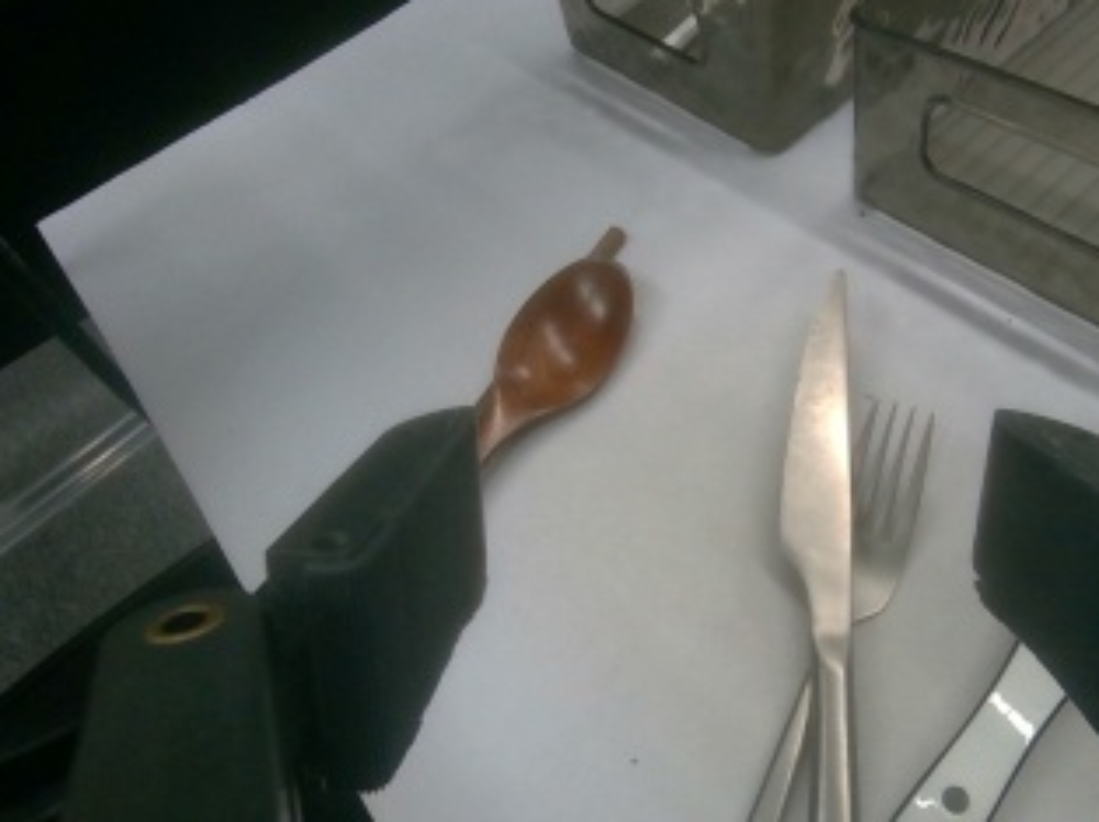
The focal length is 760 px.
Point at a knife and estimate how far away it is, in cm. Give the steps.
Position in the image: (817, 449)
Endpoints: (785, 547), (848, 547)
Span in pixels = 848 − 785 = 63 px
Actual span ≈ 1.8 cm
Distance = focal length × actual span ÷ span in pixels = 760 × 1.8 ÷ 63 = 21.7 cm
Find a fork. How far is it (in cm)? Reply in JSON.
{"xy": [887, 498], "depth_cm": 23.2}
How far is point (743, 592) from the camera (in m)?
0.226
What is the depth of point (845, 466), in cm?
22.4
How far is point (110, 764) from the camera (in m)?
0.048
